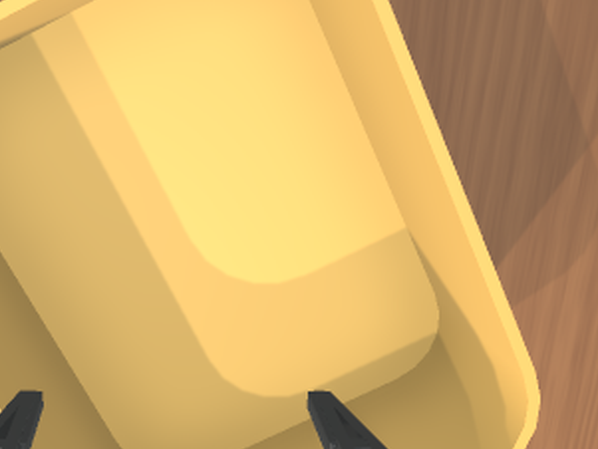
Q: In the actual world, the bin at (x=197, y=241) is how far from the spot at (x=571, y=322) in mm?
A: Approx. 195 mm
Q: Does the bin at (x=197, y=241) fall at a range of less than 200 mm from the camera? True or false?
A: False
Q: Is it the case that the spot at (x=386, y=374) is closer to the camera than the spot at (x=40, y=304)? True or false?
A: False
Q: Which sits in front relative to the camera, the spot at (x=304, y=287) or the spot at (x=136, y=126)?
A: The spot at (x=136, y=126)
